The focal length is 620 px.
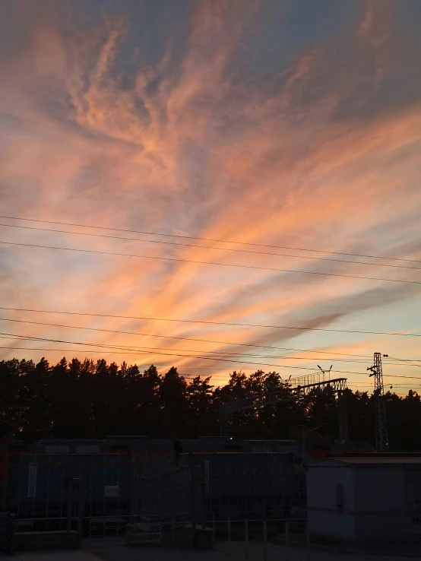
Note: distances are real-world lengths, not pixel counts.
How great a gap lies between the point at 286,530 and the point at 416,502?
21.7 ft

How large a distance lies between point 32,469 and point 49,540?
374 inches

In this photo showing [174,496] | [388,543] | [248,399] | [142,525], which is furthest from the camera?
[248,399]

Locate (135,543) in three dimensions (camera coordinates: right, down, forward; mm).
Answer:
(-2853, 10006, 23703)

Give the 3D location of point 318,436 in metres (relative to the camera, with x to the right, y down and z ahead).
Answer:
(13.67, 19.71, 78.50)

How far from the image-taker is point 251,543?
23.5m

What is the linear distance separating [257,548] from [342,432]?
39.0 m

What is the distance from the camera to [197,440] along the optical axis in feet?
159

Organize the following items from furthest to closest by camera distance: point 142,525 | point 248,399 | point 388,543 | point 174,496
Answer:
point 248,399
point 174,496
point 142,525
point 388,543

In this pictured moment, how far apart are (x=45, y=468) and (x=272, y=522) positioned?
40.0ft

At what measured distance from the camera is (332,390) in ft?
198

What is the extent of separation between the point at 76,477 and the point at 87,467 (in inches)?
33.7

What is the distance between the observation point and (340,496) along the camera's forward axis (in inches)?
885

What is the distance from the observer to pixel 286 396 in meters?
69.8

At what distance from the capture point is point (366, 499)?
867 inches

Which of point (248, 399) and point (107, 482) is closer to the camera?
point (107, 482)

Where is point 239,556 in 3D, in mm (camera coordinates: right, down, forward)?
(960, 9038, 20406)

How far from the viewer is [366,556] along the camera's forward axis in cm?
1947

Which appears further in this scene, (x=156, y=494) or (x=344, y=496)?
(x=156, y=494)

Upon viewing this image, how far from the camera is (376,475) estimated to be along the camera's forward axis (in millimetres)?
22328

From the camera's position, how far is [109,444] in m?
44.1

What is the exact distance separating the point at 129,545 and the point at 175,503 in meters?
6.35

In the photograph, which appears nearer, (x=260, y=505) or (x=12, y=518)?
(x=12, y=518)
